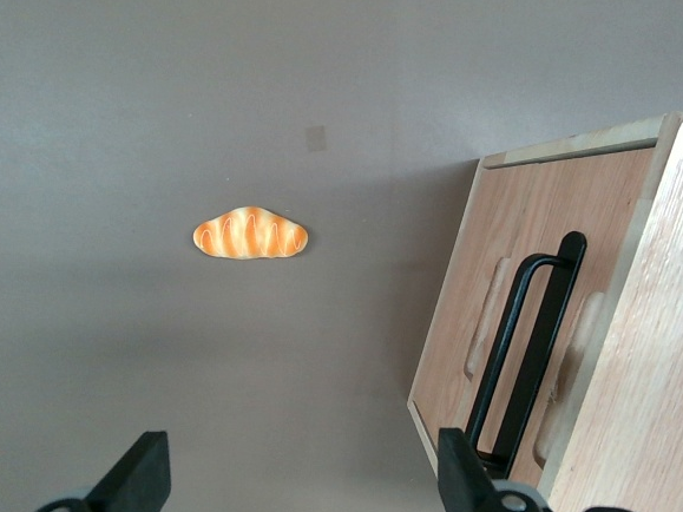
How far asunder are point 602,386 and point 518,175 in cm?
25.5

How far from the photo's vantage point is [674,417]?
0.884 ft

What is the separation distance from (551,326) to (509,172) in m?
0.21

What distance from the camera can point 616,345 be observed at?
0.26 m

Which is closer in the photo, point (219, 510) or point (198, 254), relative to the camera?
point (198, 254)

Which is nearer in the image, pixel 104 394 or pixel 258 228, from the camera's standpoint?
pixel 258 228

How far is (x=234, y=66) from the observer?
556 mm

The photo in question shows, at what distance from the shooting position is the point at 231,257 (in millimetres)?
564

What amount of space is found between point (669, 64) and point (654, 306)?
1.565 feet

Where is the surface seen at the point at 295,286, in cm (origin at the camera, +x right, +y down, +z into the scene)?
(-5.9, 3.9, 58.8)

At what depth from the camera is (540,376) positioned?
327 millimetres

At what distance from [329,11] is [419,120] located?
168 millimetres

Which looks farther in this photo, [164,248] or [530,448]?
[164,248]

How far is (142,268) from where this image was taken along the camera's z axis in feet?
1.90

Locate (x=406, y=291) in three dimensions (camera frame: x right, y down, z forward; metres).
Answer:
(0.084, 0.047, 0.594)

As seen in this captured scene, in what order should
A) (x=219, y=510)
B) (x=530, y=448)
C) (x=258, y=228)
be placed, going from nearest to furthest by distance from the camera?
(x=530, y=448)
(x=258, y=228)
(x=219, y=510)

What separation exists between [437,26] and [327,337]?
0.41 m

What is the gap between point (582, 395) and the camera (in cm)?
26.7

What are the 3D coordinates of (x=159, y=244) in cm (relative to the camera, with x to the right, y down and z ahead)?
(-23.1, -1.4, 57.7)

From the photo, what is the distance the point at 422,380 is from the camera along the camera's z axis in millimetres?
567

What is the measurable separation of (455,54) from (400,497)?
59.1cm

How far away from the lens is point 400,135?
0.57m

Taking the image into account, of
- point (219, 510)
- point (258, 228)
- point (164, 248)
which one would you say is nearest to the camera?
point (258, 228)
